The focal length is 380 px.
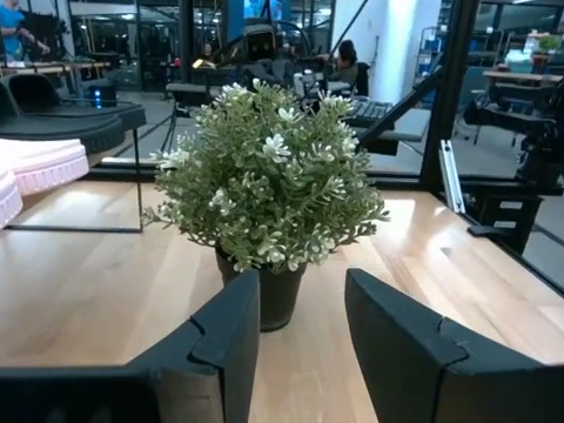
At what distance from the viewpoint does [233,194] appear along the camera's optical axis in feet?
0.92

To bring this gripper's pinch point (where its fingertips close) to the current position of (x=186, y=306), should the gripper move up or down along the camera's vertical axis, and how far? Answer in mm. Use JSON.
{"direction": "down", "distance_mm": 78}

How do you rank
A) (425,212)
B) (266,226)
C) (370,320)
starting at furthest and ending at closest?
(425,212) > (266,226) > (370,320)

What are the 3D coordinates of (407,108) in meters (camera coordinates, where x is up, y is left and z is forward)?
(0.203, -0.246, 0.763)

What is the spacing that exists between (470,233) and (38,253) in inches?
25.06

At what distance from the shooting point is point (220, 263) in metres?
0.35

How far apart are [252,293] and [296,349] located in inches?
10.93

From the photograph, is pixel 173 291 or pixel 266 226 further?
pixel 173 291

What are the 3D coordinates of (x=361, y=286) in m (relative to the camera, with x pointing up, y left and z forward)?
(-0.018, -0.019, 0.093)

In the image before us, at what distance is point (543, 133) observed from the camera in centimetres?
83.3

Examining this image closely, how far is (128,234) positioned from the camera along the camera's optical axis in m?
0.53

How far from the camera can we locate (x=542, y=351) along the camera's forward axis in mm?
367

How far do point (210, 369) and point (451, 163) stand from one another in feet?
2.63

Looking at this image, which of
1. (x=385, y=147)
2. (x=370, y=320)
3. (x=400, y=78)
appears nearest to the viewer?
(x=370, y=320)

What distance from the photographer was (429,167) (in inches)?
31.93

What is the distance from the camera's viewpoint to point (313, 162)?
0.893 ft

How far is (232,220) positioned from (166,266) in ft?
0.73

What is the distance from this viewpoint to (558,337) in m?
0.39

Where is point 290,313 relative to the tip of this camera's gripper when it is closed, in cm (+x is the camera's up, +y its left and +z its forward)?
(-7.8, -0.3, 25.8)

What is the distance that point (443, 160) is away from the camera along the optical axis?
2.547 feet

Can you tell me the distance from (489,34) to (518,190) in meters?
4.53

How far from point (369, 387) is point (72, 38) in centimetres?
503.9

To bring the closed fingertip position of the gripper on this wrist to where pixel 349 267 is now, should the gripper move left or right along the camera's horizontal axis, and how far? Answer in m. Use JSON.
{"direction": "right", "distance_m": 0.082}

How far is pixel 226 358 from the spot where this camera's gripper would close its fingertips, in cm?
5.1

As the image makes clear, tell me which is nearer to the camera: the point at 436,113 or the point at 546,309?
the point at 546,309

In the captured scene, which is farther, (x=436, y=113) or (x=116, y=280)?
(x=436, y=113)

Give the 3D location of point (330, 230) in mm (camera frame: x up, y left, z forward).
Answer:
(-14, -35, 282)
